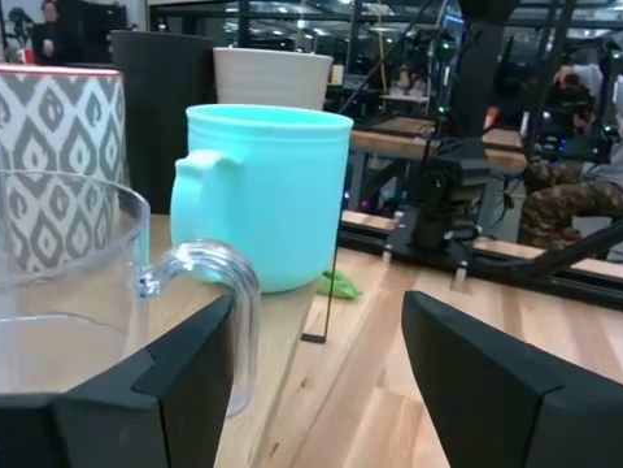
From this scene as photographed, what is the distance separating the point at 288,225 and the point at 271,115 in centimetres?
7.9

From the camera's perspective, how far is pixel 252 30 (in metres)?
4.44

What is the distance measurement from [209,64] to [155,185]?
0.329 ft

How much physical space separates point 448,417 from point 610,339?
523mm

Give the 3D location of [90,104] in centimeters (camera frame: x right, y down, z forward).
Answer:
(-11.0, -6.4, 20.1)

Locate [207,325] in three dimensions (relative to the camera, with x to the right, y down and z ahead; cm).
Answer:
(-2.1, 1.8, 8.3)

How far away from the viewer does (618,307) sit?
0.57 meters

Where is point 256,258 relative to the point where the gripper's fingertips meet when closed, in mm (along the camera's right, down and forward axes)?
(-30, -8, 100)

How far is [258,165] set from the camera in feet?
0.63

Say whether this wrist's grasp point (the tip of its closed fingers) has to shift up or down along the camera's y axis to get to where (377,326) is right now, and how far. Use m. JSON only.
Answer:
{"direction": "down", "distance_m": 0.084}

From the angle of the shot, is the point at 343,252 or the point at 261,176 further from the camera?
the point at 343,252

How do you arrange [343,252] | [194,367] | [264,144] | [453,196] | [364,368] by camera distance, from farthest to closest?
1. [343,252]
2. [453,196]
3. [364,368]
4. [264,144]
5. [194,367]

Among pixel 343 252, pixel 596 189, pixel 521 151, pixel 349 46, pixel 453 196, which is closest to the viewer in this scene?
pixel 453 196

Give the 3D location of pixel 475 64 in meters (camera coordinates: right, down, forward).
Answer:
(0.205, -0.213, 0.545)

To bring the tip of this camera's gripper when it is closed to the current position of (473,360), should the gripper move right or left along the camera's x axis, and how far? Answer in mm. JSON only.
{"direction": "right", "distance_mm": 27}

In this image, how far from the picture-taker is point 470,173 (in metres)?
0.57

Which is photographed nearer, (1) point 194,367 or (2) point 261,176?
(1) point 194,367

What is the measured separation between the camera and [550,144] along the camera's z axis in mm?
2306

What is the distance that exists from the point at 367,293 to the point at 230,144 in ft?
1.28

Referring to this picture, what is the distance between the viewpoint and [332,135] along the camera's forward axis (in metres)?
0.21

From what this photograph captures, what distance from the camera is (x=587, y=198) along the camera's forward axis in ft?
7.15

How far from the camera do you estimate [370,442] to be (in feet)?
1.06

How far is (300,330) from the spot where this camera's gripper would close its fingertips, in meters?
0.10

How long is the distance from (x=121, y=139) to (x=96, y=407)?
22.0 cm

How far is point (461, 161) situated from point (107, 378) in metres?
0.57

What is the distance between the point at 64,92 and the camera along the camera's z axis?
0.19 m

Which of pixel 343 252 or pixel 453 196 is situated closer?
pixel 453 196
